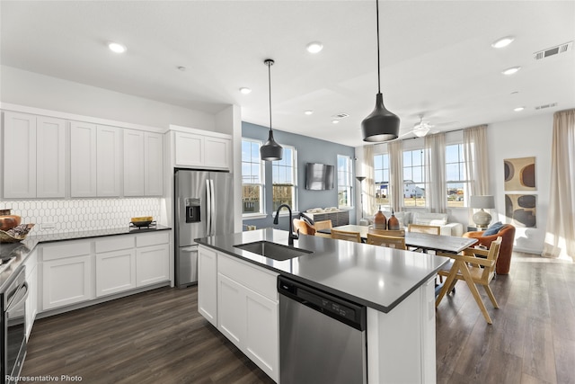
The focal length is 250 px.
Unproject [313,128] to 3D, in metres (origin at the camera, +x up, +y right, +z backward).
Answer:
(1.59, 0.64, -6.28)

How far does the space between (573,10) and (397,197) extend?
5646 millimetres

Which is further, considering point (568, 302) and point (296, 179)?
point (296, 179)

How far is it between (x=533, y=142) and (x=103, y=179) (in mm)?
8047

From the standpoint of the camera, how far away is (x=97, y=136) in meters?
3.34

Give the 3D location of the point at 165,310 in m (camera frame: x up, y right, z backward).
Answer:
(-1.39, -1.43, -2.96)

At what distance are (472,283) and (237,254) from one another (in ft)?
8.09

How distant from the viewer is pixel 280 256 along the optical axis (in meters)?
2.40

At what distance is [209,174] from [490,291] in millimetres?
3950

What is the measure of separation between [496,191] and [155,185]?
7.23m

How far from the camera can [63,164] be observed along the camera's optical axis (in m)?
3.10

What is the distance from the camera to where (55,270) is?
2781mm

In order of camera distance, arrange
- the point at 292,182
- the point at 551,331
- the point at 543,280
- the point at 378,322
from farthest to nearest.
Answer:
the point at 292,182 → the point at 543,280 → the point at 551,331 → the point at 378,322

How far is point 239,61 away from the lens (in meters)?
2.94

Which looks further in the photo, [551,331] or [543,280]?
[543,280]

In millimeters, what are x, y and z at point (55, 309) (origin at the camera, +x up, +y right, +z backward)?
(-1332, -2628, -2857)

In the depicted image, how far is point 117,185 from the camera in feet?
11.5

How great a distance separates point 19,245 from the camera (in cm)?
243

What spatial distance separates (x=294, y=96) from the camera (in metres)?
4.04

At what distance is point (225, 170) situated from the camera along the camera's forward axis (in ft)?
14.4

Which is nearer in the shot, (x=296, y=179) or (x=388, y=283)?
(x=388, y=283)

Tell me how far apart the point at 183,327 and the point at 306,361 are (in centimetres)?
166

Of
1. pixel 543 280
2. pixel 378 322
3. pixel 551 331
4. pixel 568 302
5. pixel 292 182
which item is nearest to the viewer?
pixel 378 322
